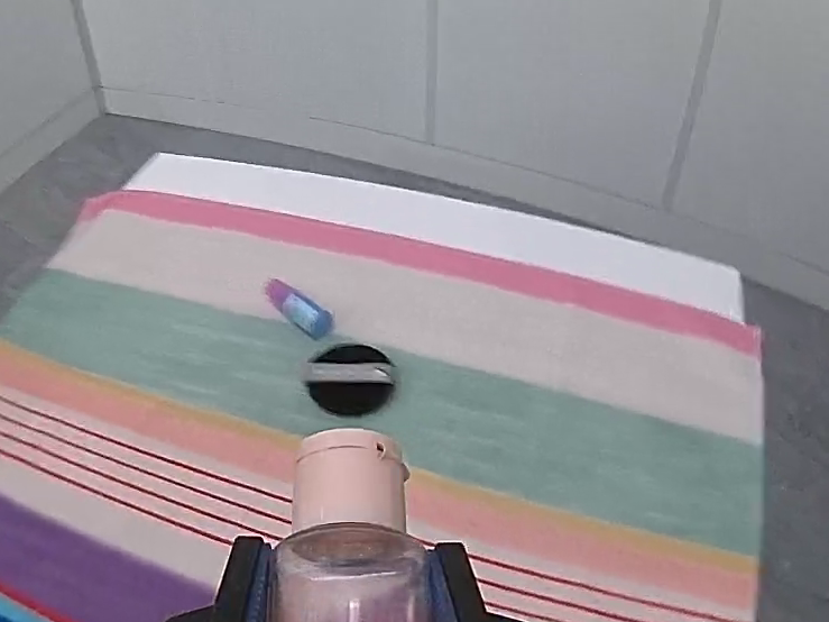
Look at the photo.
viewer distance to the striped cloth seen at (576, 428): 41.1 cm
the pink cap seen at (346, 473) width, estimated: 1.9 cm
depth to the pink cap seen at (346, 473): 11.6 cm
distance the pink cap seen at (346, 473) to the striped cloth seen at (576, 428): 32.9 cm
